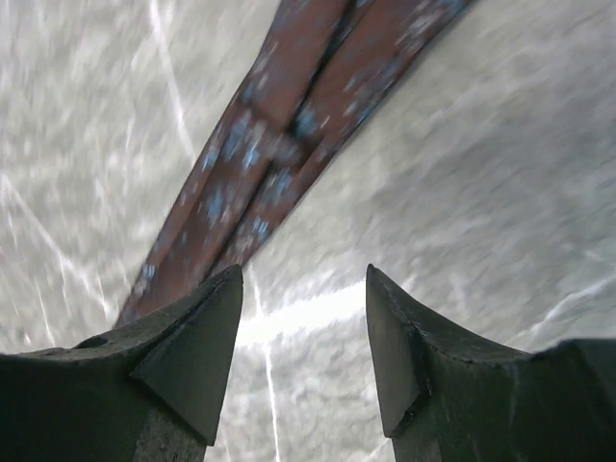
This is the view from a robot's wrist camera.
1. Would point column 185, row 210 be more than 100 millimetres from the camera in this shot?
Yep.
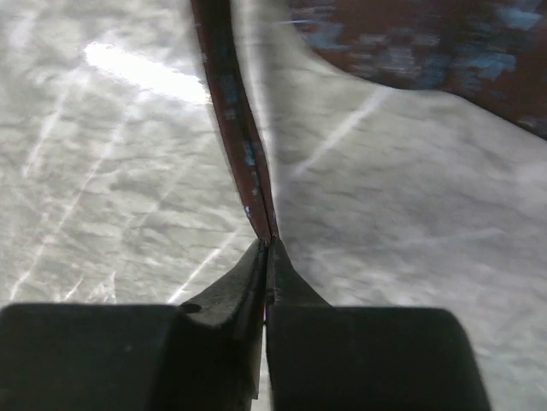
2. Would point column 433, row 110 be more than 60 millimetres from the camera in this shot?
Yep.
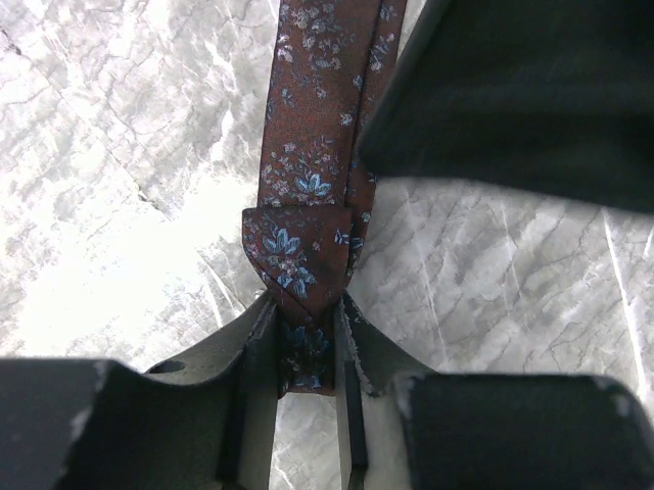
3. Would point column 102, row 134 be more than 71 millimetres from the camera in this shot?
Yep.
